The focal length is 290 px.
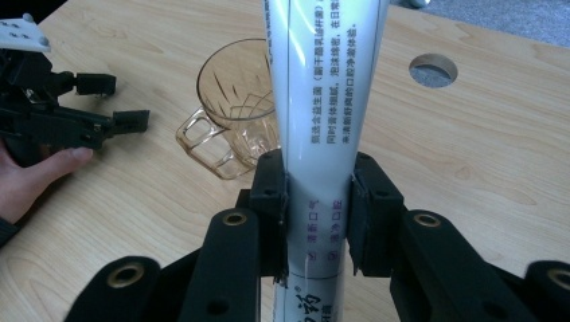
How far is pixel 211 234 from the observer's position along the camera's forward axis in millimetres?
66

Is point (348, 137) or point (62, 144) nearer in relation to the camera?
point (348, 137)

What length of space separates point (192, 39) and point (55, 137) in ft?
0.69

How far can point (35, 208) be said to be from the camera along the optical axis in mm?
303

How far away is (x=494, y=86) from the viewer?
301 millimetres

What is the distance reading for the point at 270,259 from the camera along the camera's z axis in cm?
8.0

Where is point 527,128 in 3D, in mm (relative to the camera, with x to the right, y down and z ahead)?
(231, -31, 276)

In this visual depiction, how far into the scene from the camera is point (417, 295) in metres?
0.07

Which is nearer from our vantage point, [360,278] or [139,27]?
[360,278]

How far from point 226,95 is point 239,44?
0.05 metres

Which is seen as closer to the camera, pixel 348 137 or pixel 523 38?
pixel 348 137

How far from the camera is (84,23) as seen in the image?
43.7 cm

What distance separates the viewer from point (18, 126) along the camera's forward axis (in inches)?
9.65

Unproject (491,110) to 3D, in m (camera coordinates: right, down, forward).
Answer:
(0.206, -0.050, 0.289)

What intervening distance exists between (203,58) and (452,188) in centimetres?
31.8

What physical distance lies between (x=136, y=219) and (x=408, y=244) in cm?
27.9

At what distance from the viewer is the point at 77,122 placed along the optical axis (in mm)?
258
